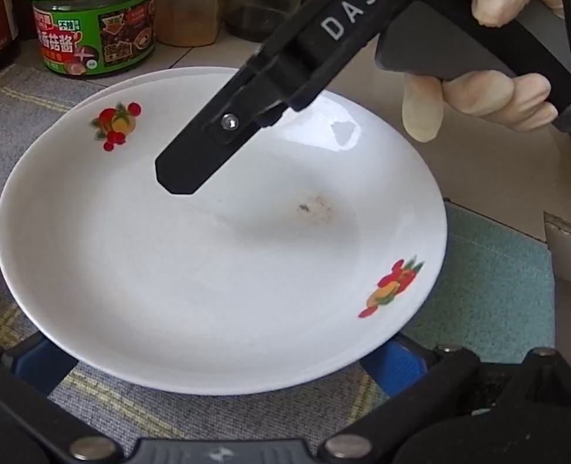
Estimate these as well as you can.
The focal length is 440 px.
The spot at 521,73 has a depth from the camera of 16.4 centimetres.
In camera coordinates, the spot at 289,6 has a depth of 33.9 centimetres.
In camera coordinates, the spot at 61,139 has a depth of 17.3 centimetres.
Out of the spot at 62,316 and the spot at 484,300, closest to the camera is the spot at 62,316.
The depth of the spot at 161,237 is 17.1 centimetres.
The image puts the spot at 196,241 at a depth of 17.4 centimetres.
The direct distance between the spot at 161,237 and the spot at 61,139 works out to 6.6 centimetres.
